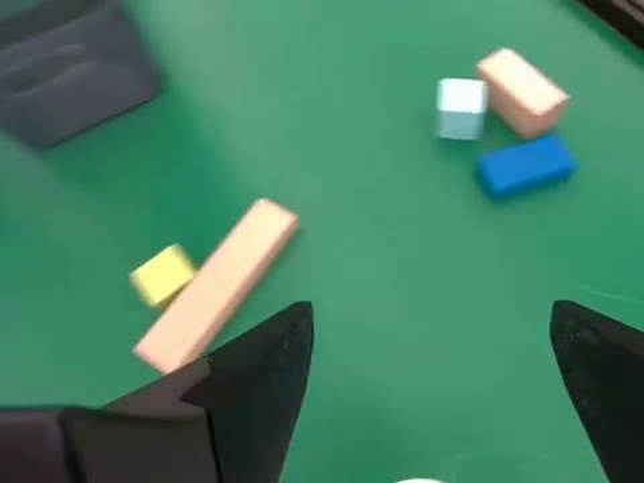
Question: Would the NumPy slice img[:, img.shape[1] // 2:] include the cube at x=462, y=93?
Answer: Yes.

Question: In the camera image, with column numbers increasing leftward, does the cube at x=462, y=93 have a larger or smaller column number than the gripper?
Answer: Smaller.

